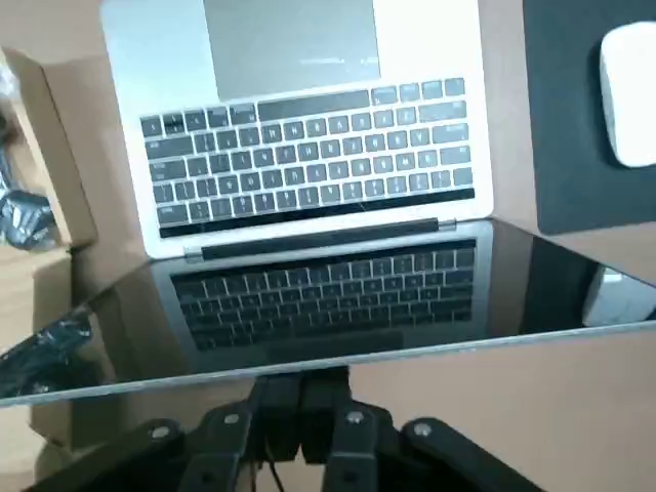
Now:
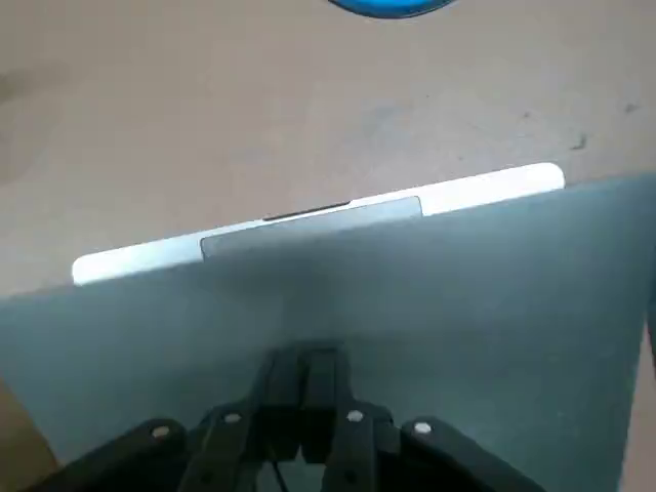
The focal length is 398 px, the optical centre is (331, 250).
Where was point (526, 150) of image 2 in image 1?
out of view
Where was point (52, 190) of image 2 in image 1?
out of view
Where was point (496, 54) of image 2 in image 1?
out of view
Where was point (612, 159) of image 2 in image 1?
out of view
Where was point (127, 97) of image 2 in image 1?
out of view
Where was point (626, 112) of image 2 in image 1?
out of view
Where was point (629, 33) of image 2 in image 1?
out of view
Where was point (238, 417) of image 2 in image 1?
on the gripper
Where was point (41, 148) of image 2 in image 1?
out of view
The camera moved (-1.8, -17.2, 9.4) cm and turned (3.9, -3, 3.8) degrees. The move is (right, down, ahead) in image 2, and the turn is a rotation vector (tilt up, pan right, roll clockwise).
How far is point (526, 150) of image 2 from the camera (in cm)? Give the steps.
Match in image 1: out of view, so can't triangulate
Depth ≈ 23.8 cm
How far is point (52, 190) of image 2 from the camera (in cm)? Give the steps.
Match in image 1: out of view, so can't triangulate
Depth ≈ 25.2 cm
